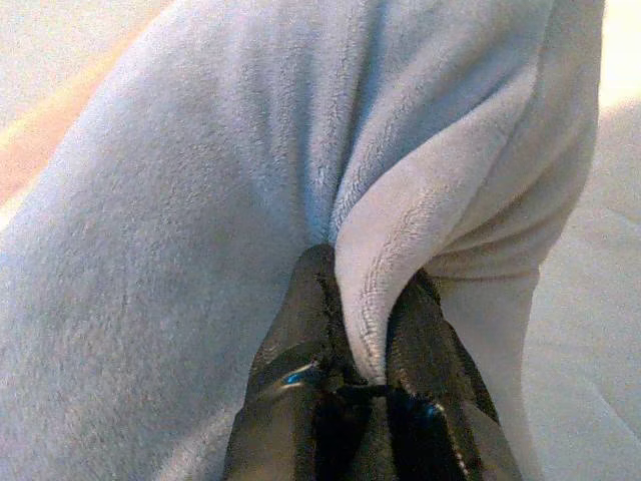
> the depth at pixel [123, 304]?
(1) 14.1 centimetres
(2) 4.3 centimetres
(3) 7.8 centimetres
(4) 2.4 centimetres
3
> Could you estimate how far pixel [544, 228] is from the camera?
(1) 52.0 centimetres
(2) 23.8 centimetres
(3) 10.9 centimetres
3
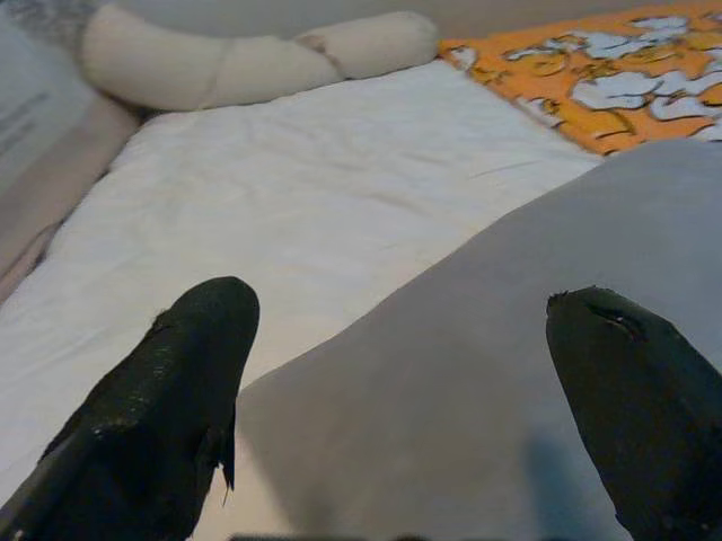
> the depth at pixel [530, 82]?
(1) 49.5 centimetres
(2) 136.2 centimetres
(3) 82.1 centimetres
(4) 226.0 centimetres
3
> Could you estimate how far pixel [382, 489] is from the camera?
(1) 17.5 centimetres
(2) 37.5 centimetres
1
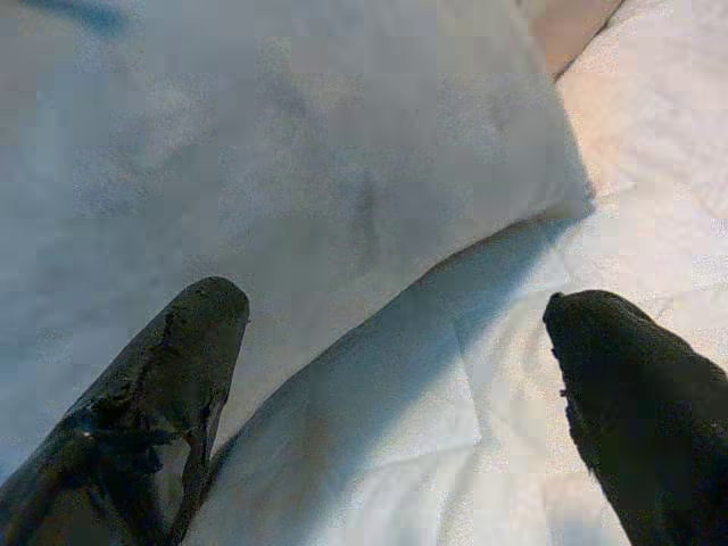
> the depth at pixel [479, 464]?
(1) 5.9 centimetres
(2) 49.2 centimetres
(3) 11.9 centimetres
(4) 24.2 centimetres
4
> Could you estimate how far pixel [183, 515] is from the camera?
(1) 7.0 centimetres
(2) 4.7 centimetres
1
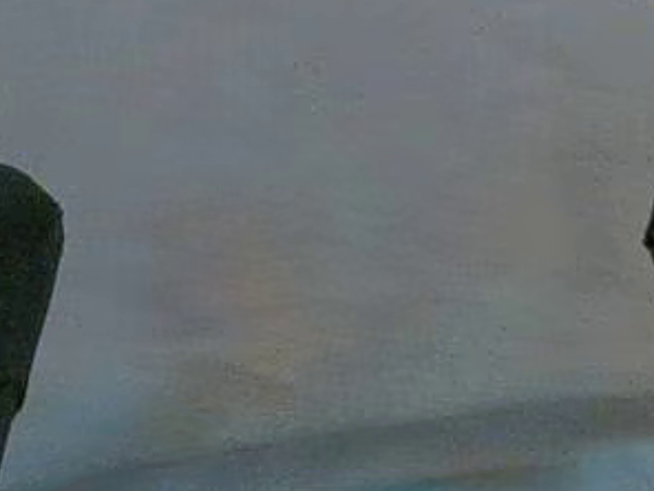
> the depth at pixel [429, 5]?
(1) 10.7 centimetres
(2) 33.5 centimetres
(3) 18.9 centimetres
3
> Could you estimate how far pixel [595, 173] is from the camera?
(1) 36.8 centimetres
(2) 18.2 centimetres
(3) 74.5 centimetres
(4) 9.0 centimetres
2
